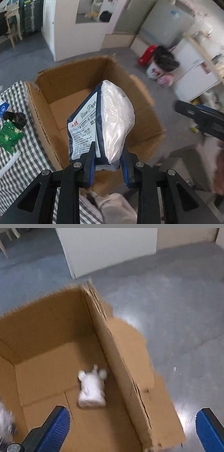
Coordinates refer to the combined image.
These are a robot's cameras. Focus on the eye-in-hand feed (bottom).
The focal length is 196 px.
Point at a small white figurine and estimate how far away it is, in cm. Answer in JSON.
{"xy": [91, 388], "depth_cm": 33.4}
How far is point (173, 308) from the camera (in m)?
1.045
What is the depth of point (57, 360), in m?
0.404
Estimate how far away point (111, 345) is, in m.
0.281
